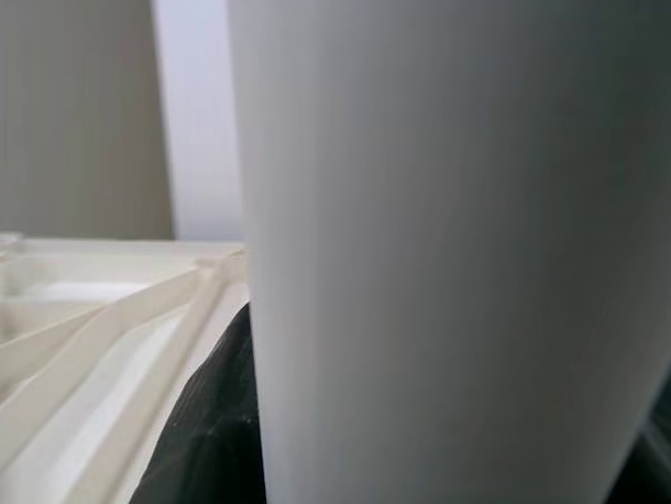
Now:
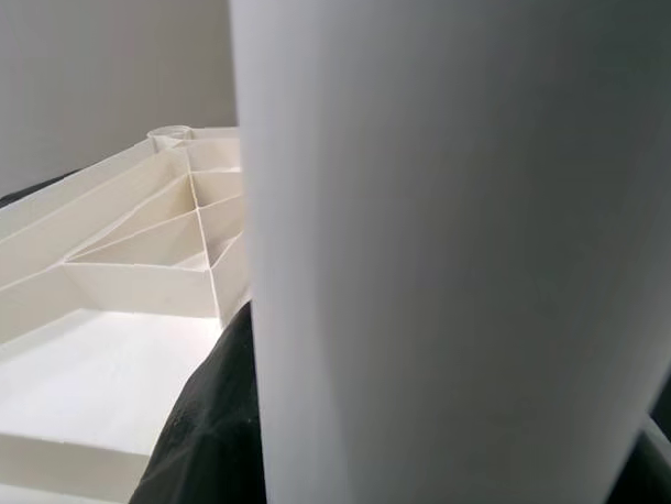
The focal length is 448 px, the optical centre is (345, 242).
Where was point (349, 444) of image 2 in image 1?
out of view
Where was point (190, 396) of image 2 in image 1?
on the gripper
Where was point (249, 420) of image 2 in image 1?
on the gripper
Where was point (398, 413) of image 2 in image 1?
out of view
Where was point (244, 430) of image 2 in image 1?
on the gripper
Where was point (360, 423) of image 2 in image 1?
out of view
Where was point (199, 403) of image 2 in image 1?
on the gripper
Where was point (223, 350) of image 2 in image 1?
on the gripper
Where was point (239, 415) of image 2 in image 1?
on the gripper
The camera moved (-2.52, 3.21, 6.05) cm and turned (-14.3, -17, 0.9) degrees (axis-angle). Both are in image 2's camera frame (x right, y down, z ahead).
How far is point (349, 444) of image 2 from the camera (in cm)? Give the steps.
Same point in image 1: out of view, so can't triangulate
Estimated depth ≈ 6.4 cm
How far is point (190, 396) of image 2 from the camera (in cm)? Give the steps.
Same point in image 1: it moves with the camera, so can't triangulate
Estimated depth ≈ 6.5 cm
